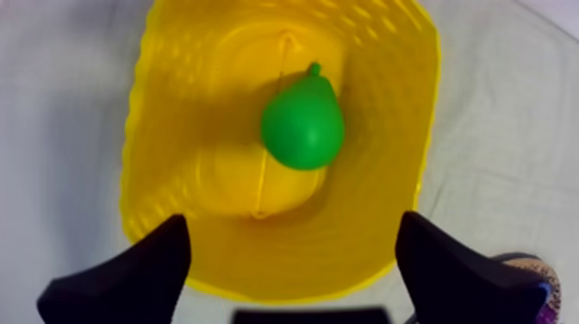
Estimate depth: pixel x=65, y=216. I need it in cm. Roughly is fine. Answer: It's 29 cm away.
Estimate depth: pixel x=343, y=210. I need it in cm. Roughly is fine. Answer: It's 27 cm away.
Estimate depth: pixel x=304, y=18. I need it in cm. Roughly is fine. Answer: It's 27 cm away.
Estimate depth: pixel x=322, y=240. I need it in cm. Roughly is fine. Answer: It's 26 cm away.
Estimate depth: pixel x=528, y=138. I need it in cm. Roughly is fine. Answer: It's 34 cm away.
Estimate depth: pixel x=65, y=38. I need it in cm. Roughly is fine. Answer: It's 27 cm away.
